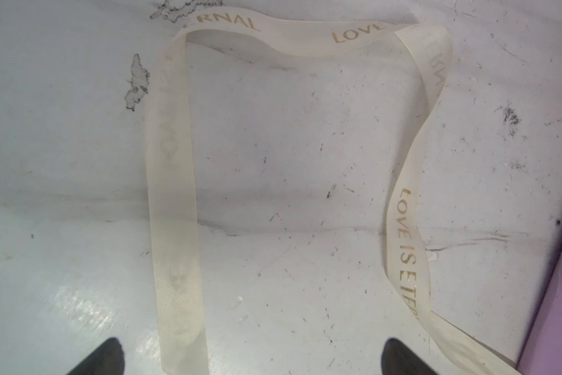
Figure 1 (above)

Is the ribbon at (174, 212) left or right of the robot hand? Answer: left
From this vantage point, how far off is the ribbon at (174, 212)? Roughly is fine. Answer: around 16 cm
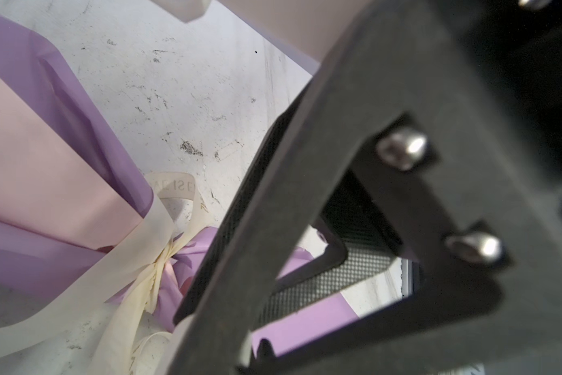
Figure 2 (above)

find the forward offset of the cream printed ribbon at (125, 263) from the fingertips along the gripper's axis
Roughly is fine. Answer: around 8 cm
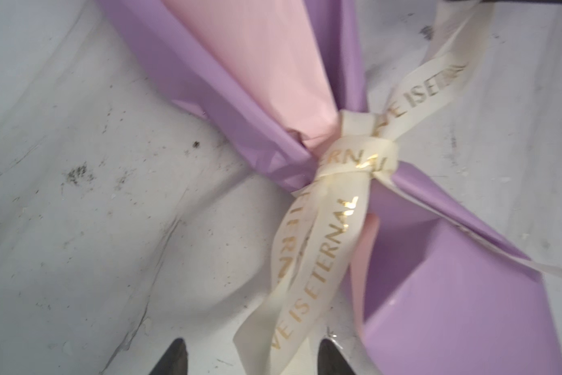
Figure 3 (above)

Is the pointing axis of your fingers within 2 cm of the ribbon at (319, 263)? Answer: no
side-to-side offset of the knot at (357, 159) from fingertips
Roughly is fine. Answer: right 6 cm
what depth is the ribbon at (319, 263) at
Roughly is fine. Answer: around 13 cm
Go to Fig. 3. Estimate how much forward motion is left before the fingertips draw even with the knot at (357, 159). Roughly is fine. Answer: around 7 cm
